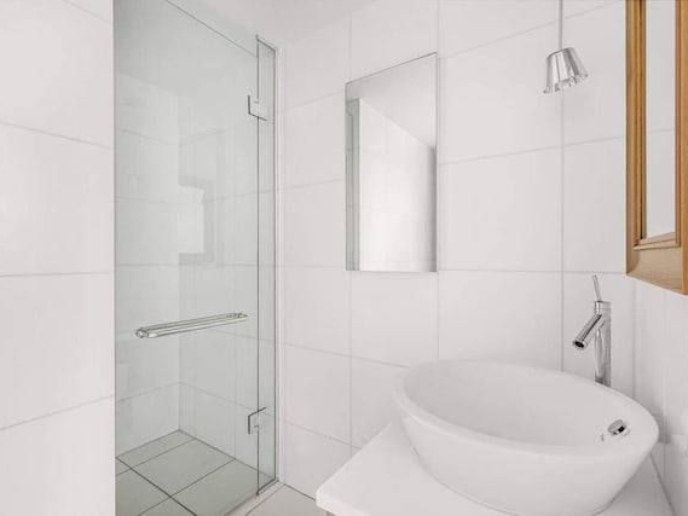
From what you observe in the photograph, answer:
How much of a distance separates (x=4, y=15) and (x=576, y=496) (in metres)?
1.47

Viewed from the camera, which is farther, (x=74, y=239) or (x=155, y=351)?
(x=155, y=351)

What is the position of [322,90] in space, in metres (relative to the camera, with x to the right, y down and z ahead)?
(-0.10, -0.73, 1.57)

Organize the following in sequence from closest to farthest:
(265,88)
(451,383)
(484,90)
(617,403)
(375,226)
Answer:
1. (617,403)
2. (451,383)
3. (484,90)
4. (375,226)
5. (265,88)

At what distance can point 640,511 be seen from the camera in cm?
62

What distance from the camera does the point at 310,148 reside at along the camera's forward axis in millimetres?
1600

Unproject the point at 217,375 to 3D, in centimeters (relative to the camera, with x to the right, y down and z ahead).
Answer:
(-50, 47, 143)

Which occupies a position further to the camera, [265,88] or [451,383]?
[265,88]

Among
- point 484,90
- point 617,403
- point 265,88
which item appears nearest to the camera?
point 617,403

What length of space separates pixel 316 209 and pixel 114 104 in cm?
80

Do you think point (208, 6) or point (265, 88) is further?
point (265, 88)

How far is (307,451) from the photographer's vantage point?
1616 millimetres

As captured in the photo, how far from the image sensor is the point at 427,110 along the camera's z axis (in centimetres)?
126

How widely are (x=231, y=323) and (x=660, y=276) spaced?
138 centimetres

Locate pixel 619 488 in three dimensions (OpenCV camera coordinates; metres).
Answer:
(0.43, 0.36, 0.56)

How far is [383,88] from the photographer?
1.37m

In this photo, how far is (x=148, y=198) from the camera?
3.93ft

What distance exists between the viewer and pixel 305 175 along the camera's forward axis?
63.8 inches

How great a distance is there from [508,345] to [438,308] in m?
0.24

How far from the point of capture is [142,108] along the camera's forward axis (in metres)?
1.18

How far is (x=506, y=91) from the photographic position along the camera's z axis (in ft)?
3.69

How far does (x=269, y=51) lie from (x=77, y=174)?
1102mm

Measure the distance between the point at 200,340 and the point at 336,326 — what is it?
538 mm
